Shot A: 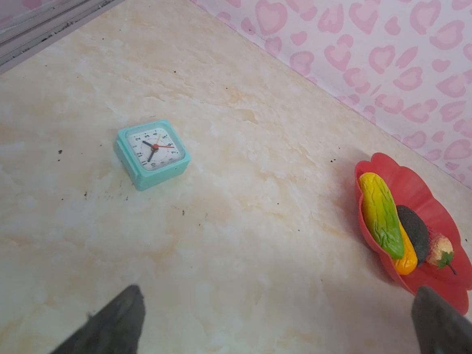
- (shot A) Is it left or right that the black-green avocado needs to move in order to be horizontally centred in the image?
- left
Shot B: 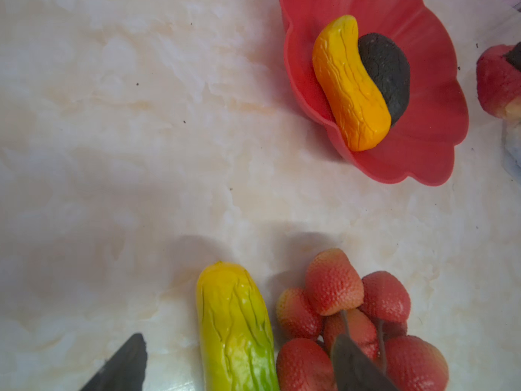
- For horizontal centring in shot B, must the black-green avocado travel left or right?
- left
